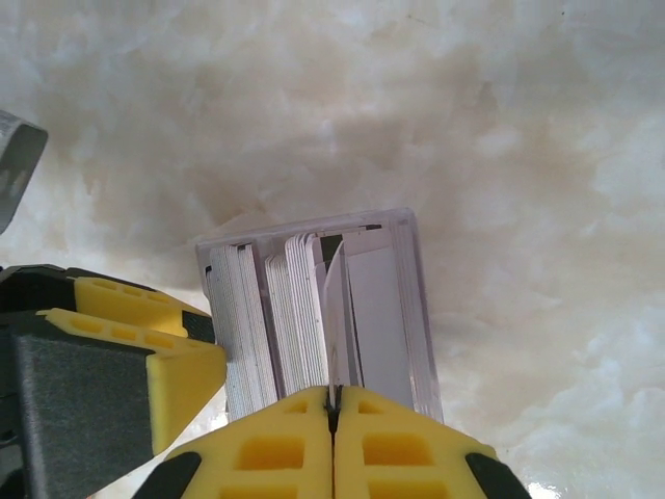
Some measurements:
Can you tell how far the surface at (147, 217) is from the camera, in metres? 0.24m
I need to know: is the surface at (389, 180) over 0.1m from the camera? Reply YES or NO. YES
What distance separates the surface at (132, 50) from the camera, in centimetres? 23cm
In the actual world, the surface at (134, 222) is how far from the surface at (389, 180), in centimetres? 16cm
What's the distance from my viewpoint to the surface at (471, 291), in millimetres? 192mm
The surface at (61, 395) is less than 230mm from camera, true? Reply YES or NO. YES
